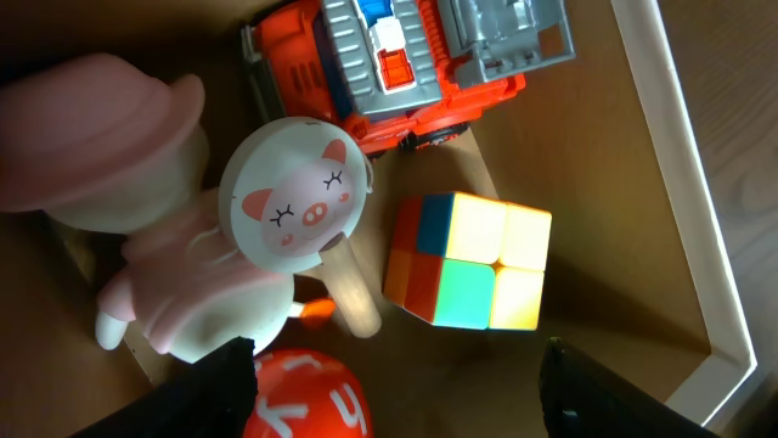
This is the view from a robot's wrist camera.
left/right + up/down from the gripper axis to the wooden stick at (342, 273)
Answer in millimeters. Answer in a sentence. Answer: It's 23 mm to the left and 29 mm down in the gripper's frame.
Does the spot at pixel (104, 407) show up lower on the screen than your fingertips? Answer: Yes.
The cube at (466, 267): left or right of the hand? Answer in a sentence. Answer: Relative to my fingers, the cube at (466, 267) is on my right.
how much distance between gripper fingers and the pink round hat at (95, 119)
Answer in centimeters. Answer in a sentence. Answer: The pink round hat at (95, 119) lies roughly 10 cm from the fingertips.
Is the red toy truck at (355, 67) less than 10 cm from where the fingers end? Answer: yes
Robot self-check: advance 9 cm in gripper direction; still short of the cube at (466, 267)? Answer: no
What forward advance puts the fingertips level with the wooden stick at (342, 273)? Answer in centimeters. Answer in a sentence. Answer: Along the gripper's pointing direction, the wooden stick at (342, 273) lies ahead of the fingertips by 8 cm.
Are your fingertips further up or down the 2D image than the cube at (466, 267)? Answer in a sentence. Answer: The fingertips are further down in the 2D image.
